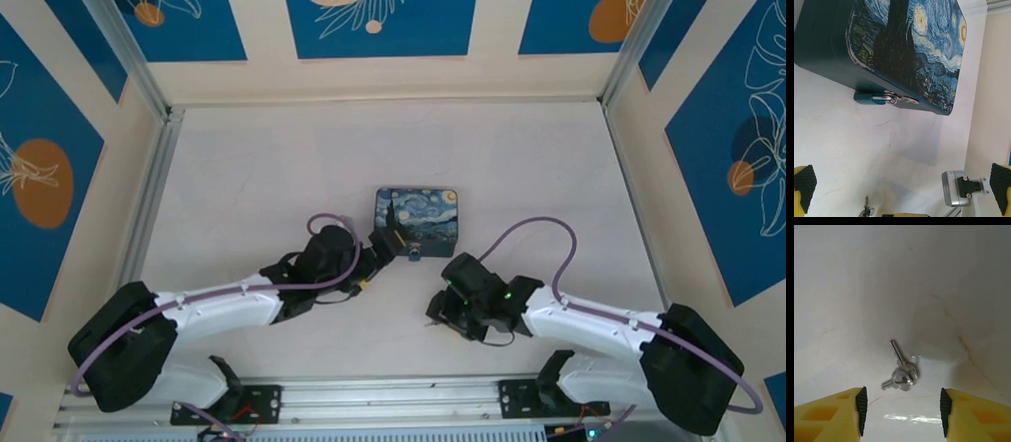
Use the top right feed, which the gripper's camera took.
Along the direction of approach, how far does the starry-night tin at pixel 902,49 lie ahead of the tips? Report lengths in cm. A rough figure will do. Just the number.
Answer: 7
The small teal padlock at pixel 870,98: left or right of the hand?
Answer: left
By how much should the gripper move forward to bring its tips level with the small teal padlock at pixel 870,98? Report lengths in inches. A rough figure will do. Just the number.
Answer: 4
